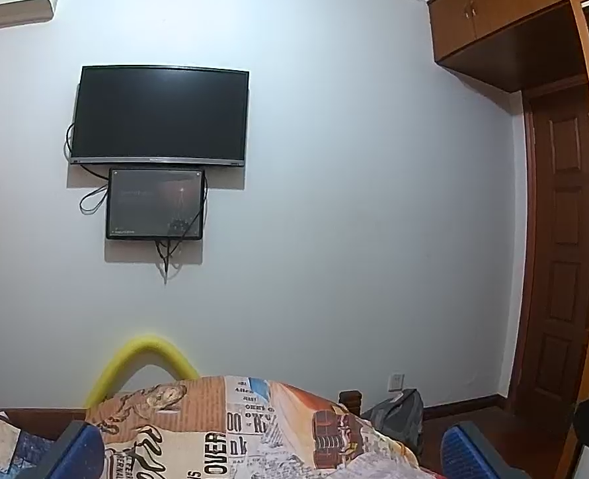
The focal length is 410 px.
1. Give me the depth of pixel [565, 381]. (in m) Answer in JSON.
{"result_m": 1.82}
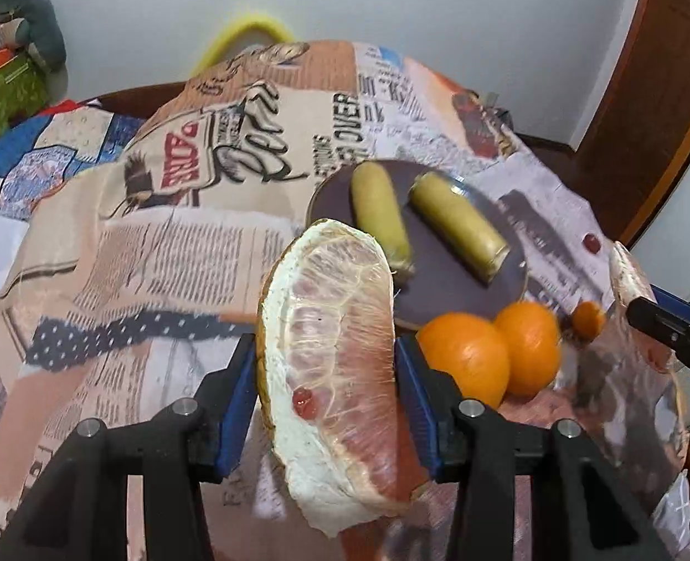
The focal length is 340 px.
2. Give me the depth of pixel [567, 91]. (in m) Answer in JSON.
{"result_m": 1.58}
